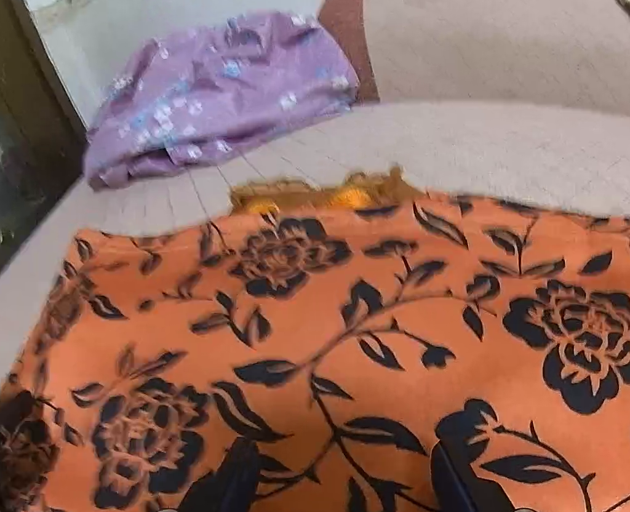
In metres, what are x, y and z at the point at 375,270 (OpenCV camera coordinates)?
(0.031, 0.007, 0.192)

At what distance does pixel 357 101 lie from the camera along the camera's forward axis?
51.2 centimetres

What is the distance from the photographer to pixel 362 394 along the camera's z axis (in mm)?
134

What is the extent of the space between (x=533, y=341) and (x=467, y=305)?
0.114 feet

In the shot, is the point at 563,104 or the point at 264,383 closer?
the point at 264,383

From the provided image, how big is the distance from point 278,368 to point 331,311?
0.038 metres

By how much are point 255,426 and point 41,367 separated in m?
0.166

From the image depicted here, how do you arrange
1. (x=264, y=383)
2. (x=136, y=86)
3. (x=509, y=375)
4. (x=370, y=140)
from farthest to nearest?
(x=136, y=86)
(x=370, y=140)
(x=264, y=383)
(x=509, y=375)

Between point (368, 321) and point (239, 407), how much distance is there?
67mm

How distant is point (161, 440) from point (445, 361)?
12.1cm

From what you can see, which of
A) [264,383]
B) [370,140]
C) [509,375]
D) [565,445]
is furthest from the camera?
[370,140]

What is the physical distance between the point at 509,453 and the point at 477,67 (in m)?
0.499

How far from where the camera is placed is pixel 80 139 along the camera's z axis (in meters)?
0.995

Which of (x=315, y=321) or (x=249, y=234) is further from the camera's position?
(x=249, y=234)

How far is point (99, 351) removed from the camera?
0.618 ft

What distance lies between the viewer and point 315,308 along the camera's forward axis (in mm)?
179

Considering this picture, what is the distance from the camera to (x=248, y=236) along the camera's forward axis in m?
0.249

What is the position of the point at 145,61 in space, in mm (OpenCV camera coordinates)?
(-367, -448, 696)

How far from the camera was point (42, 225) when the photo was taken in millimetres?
620

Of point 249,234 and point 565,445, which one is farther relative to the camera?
point 249,234

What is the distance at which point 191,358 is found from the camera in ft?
0.557

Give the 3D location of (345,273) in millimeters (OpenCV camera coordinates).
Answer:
(16, 9, 195)

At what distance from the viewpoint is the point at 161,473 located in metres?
0.121
